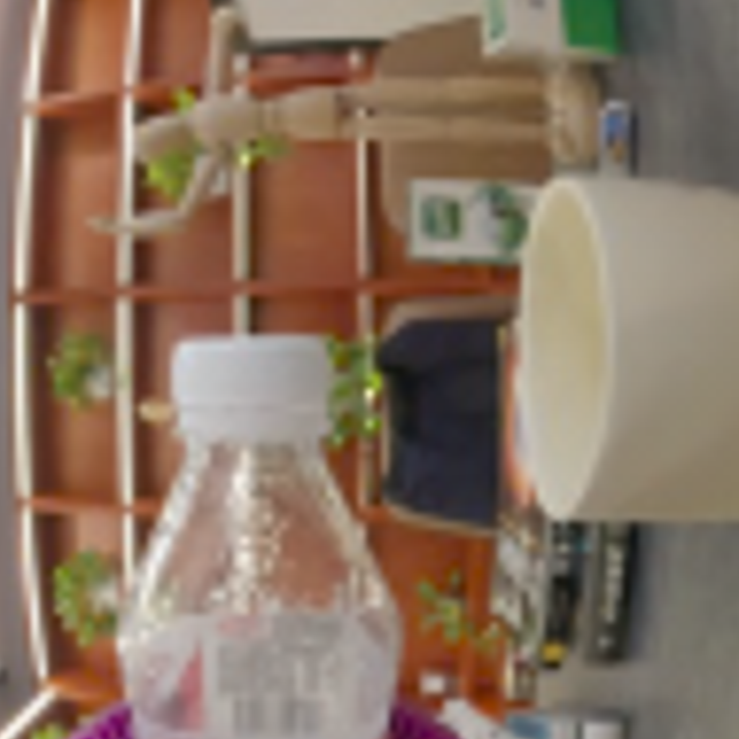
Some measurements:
Input: Point (268, 27) vs point (89, 73): is the first one nearer the camera?
Output: Yes.
Input: Point (416, 377) vs point (112, 486): is the first one nearer the camera?
Output: Yes.
Input: Point (42, 330) vs point (735, 182): is the first one nearer the camera?
Output: No.
Input: I'd like the distance from the camera to point (423, 478).
Output: ~1.08 metres.
Input: How far would I have to move to get from point (112, 486) to point (423, 478) in a straight line?
Output: ~1.81 metres.
